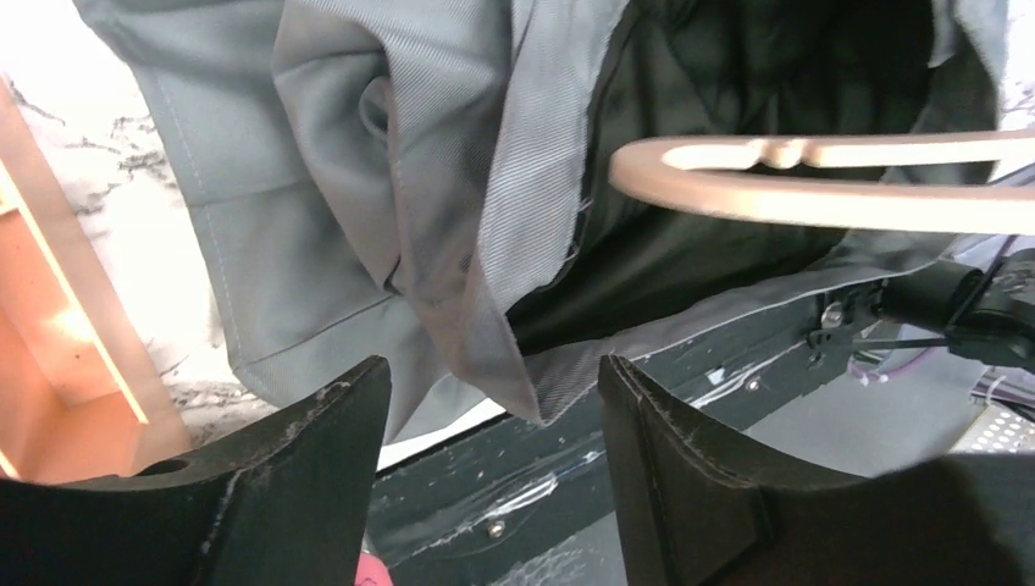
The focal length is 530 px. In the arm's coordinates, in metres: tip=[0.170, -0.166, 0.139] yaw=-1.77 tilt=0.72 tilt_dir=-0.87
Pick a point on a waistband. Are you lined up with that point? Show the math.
Waistband: pixel (488, 293)
Going straight down, the gripper lands at: (482, 354)
Gap right in the image ≈ 0.001 m
Gap up in the image ≈ 0.020 m
Image right, in the arm's axes = (cos(yaw), sin(yaw)) = (cos(-1.77), sin(-1.77)) = (-0.198, -0.980)
Image up, in the arm's axes = (-sin(yaw), cos(yaw)) = (0.980, -0.198)
Move = gap right × image right + gap up × image up = 0.001 × (-0.198, -0.980) + 0.020 × (0.980, -0.198) = (0.019, -0.005) m
New position = tip + move = (0.170, -0.166) + (0.019, -0.005) = (0.189, -0.171) m
Distance to move = √(0.019² + (-0.005)²) = 0.01965 m
Lined up (within 0.02 m)? 0.01965 < 0.02, so yes
